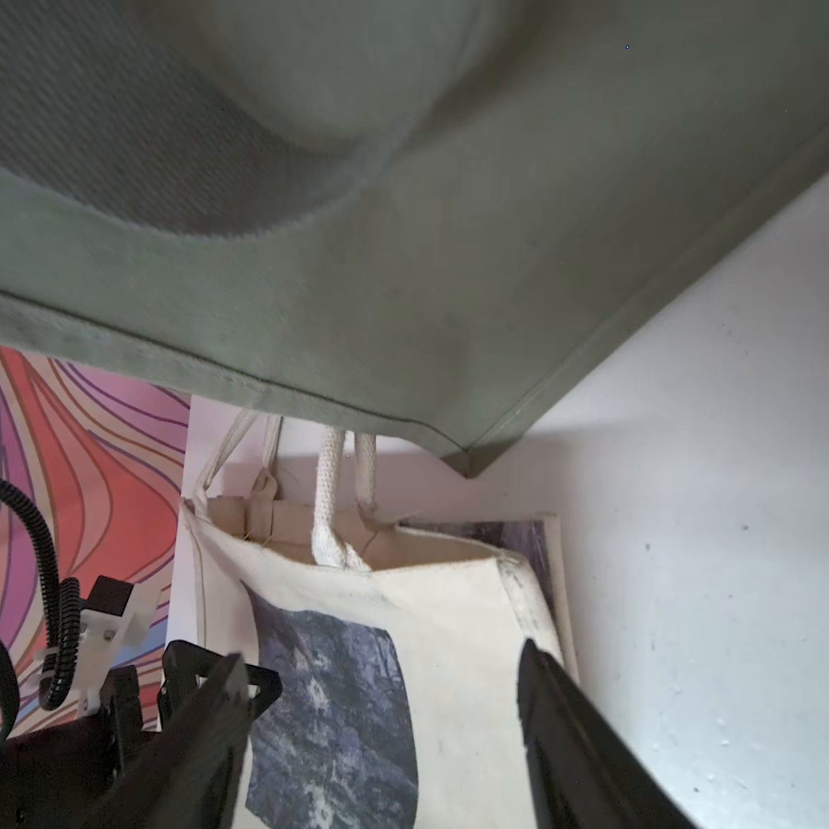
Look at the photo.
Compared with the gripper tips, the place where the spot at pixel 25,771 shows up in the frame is lower.
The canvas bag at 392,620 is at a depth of 26.0 cm.
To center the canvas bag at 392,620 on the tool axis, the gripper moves 0.1 cm to the left and 12.4 cm down.
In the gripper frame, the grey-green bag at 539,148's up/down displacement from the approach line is 9.2 cm up.
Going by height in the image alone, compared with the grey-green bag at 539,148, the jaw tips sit lower.
